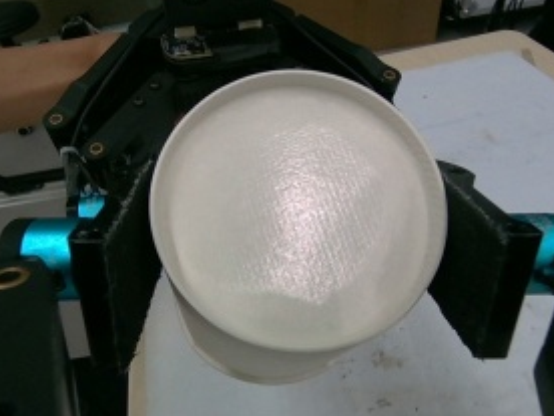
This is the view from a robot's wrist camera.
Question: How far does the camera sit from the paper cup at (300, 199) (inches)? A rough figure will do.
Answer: 4

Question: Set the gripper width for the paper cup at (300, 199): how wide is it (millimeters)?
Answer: 61

